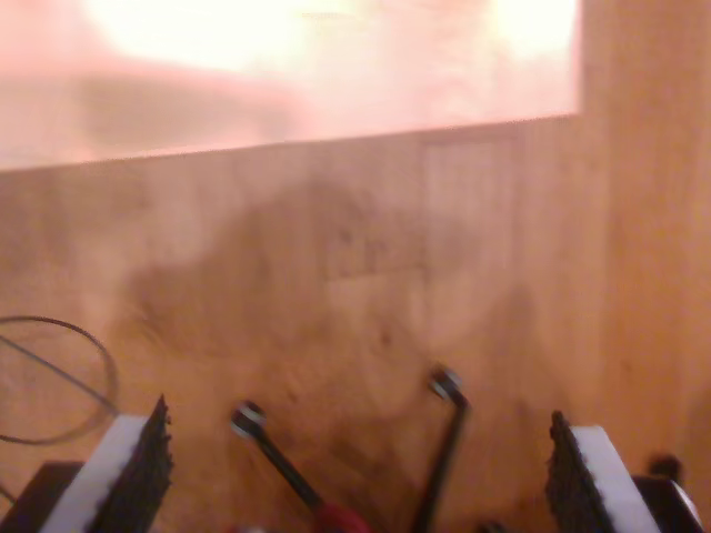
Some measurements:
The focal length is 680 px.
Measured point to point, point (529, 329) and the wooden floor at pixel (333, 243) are 0.114 metres apart.
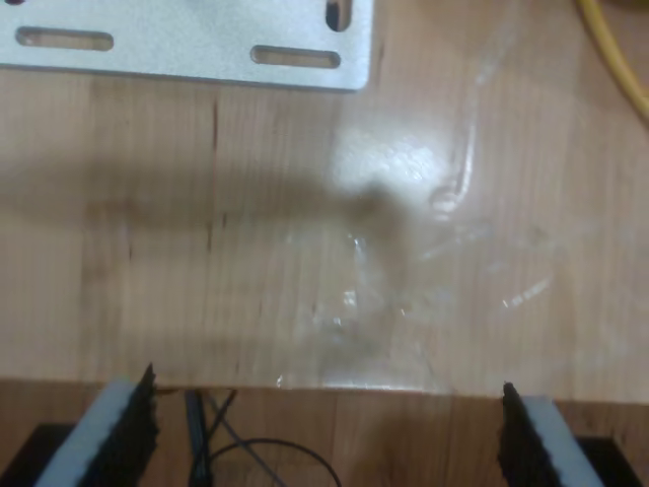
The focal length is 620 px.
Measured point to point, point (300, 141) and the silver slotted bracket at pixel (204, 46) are 0.046 metres apart.
